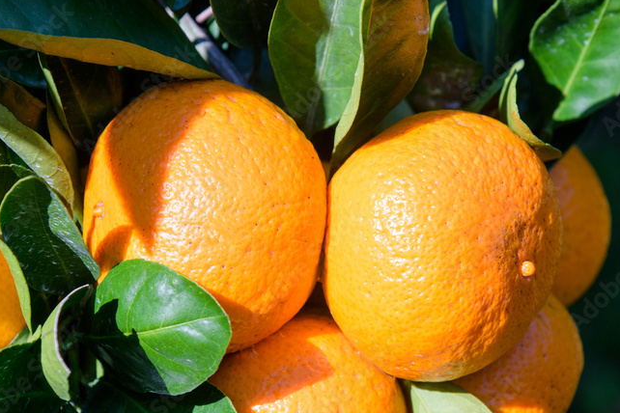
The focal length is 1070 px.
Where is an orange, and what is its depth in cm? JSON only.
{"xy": [212, 200], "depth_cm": 28.1}
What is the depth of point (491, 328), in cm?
29.7
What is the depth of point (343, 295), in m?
0.302
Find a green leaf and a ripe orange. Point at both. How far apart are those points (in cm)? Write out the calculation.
Green leaf: pixel (80, 21), depth ≈ 28.9 cm
Ripe orange: pixel (440, 244), depth ≈ 28.7 cm
Gap in the image plane ≈ 11.4 cm
Depth gap = 28.9 - 28.7 = 0.2 cm
Total distance = √(gap in the image plane² + depth gap²) = √(11.4² + 0.2²) = 11.4 cm
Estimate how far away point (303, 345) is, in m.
0.308
